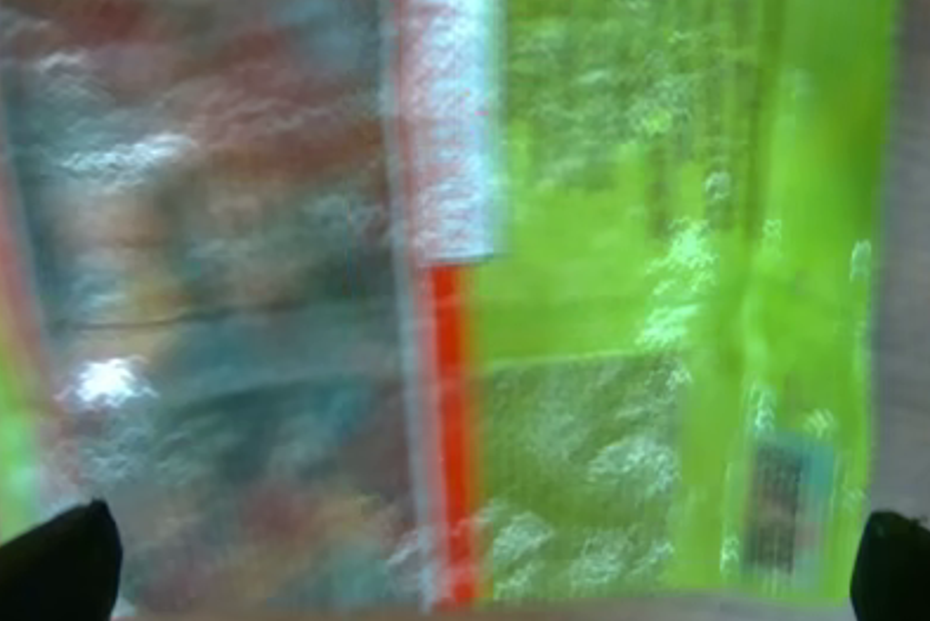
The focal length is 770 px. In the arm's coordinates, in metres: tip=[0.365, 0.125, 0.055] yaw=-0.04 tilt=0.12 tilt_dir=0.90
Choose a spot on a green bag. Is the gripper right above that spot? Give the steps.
Green bag: at (636, 246)
Where the gripper would land: (464, 330)
Error right in the picture: about 0.033 m
Error up in the picture: about 0.018 m
Picture right, in the arm's axes = (cos(yaw), sin(yaw)) = (cos(-0.04), sin(-0.04)) = (0.999, -0.040)
Picture up, in the arm's axes = (-sin(yaw), cos(yaw)) = (0.040, 0.999)
Move = error right * picture right + error up * picture up = 0.033 * (0.999, -0.040) + 0.018 * (0.040, 0.999) = (0.034, 0.017) m
Goal = tip + move = (0.365, 0.125) + (0.034, 0.017) = (0.399, 0.142) m
Length of the move = sqrt(0.034^2 + 0.017^2) = 0.038 m
Lined up (within 0.02 m)? 0.038 >= 0.02, so no
